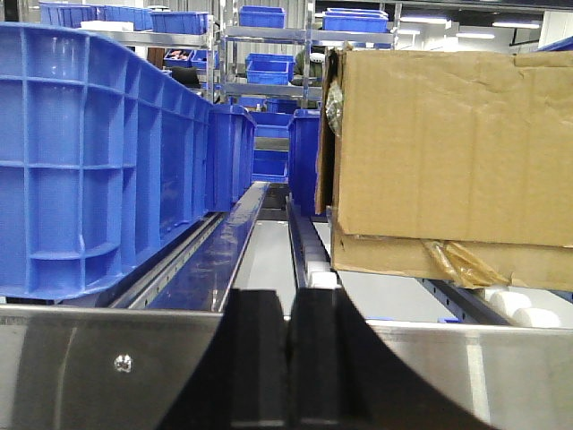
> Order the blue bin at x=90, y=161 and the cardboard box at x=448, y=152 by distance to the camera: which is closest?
The blue bin at x=90, y=161 and the cardboard box at x=448, y=152 differ in depth, and the closer of them is the blue bin.
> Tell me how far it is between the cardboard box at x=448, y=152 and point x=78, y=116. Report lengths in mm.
The direct distance between the cardboard box at x=448, y=152 and point x=78, y=116 works out to 284mm.
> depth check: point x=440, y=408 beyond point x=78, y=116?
nope
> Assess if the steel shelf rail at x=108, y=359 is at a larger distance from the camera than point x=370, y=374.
yep
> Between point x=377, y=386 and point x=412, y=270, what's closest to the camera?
Checking point x=377, y=386 against point x=412, y=270, the one with less depth is point x=377, y=386.
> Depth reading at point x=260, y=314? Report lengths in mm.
Looking through the camera, point x=260, y=314 is about 100mm away.
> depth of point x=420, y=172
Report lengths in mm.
Point x=420, y=172 is at a depth of 382mm.
